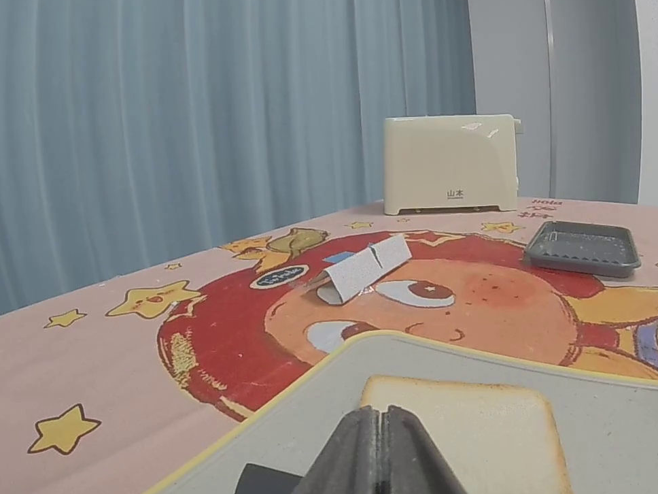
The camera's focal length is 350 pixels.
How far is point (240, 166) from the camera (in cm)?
103.8
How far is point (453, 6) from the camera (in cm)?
223.2
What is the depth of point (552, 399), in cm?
13.8
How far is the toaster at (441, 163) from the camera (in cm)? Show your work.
Physical span: about 21.7 cm
Endpoints: (384, 166), (515, 161)
Span in the image = sqrt((515 - 384)^2 + (166 - 161)^2) = 131 px
Depth = focal length * physical span / span in the image = 350 * 21.7 / 131 = 58.0 cm
